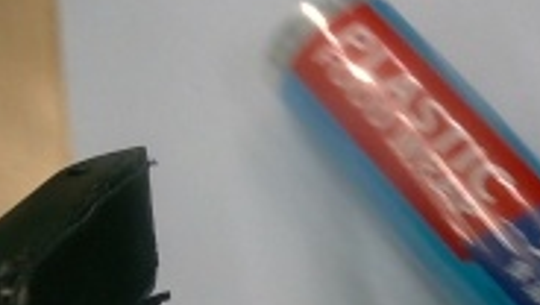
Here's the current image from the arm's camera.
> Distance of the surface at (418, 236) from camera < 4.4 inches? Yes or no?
No.
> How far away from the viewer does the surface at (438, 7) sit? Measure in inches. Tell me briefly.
The surface at (438, 7) sits 12.1 inches from the camera.
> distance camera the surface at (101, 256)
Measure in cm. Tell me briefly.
The surface at (101, 256) has a depth from the camera of 7.8 centimetres.
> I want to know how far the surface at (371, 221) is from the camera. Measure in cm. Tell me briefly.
Looking through the camera, the surface at (371, 221) is about 25.9 centimetres away.
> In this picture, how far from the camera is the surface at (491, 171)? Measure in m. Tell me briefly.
The surface at (491, 171) lies at roughly 0.203 metres from the camera.
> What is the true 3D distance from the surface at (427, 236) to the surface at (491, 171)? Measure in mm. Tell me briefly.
A string stretched from the surface at (427, 236) to the surface at (491, 171) would measure 31 millimetres.
